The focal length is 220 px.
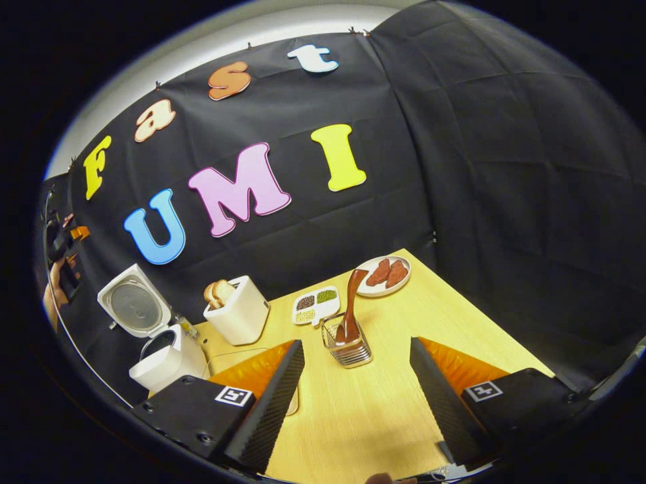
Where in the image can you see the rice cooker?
(157, 336)

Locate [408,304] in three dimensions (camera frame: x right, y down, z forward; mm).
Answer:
(213, 183, 496)

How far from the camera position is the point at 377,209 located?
2.911 feet

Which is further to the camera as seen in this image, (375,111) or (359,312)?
(375,111)

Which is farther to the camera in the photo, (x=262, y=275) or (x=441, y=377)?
(x=262, y=275)

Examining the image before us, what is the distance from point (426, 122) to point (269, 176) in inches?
27.37

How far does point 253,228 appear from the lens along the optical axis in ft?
2.76

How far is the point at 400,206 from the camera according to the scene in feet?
2.95

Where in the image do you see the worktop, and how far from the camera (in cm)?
[393, 376], 31.7 cm

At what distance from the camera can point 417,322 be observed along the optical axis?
0.43m

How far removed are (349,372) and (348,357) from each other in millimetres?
47

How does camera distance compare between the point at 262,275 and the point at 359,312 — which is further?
the point at 262,275

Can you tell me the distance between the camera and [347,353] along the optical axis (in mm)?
365

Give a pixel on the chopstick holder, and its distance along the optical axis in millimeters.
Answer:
(347, 346), 361 millimeters

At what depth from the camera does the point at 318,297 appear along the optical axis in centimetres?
69.6

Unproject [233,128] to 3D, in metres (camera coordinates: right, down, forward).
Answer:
(-0.384, -0.517, 0.708)

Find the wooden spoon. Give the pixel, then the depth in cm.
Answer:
(350, 309), 40.8 cm

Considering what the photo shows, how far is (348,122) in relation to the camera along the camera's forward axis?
0.77 meters

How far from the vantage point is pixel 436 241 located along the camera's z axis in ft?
3.17

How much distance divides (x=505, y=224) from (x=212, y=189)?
3.677 feet

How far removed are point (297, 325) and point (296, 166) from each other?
0.65m
